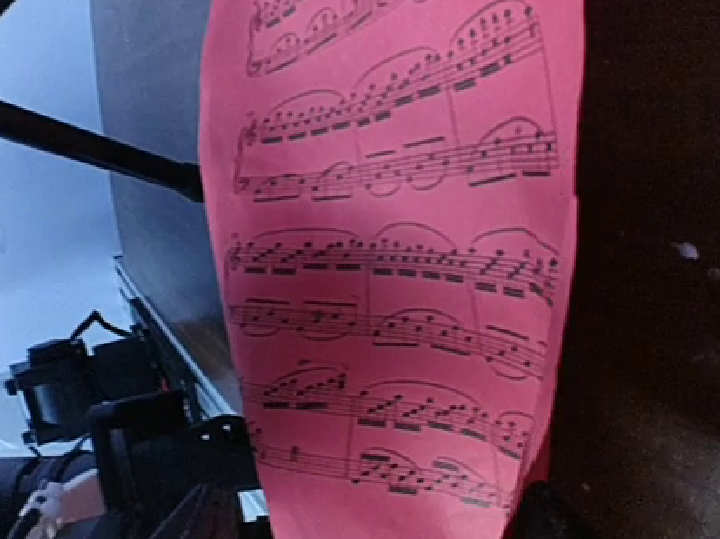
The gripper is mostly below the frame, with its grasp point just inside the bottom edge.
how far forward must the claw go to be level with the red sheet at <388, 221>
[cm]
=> Looks like 8 cm.
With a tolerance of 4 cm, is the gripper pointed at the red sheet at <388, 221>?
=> Yep.
